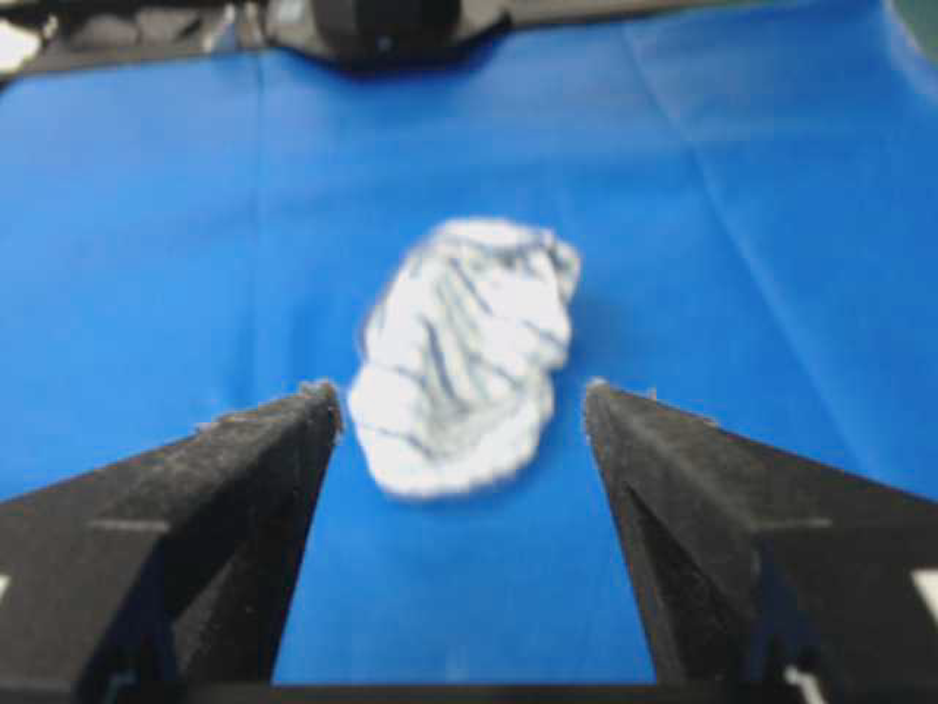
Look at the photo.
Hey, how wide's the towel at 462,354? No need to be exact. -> 95 millimetres.
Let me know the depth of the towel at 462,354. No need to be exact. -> 442 millimetres.
